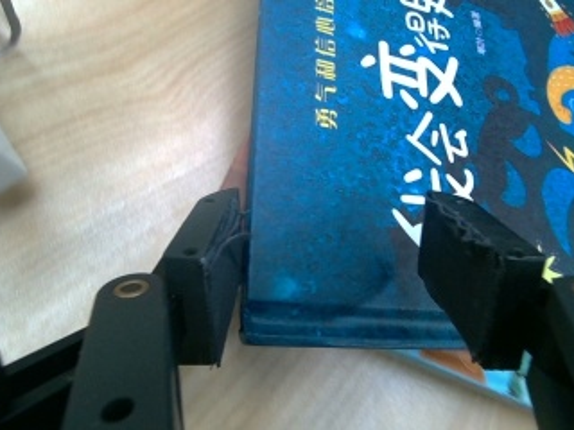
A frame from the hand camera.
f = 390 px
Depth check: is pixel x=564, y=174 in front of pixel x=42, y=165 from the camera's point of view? No
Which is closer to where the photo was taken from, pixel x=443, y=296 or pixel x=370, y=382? Pixel x=443, y=296
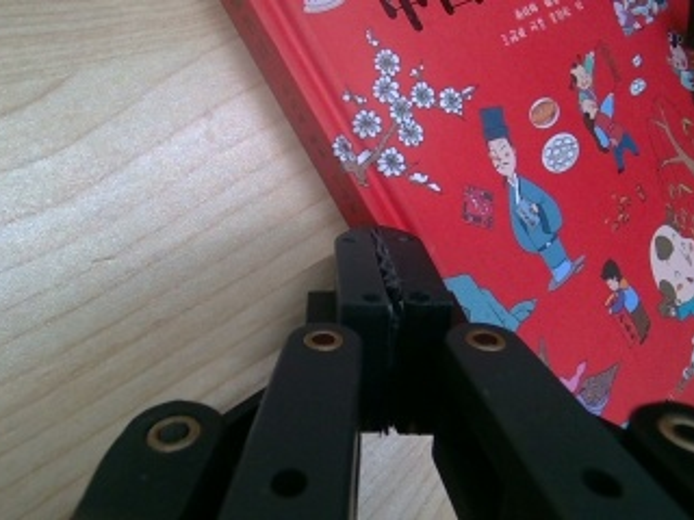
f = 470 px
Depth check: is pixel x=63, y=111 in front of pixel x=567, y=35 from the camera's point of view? Yes
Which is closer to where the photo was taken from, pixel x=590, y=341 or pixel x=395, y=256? Pixel x=395, y=256
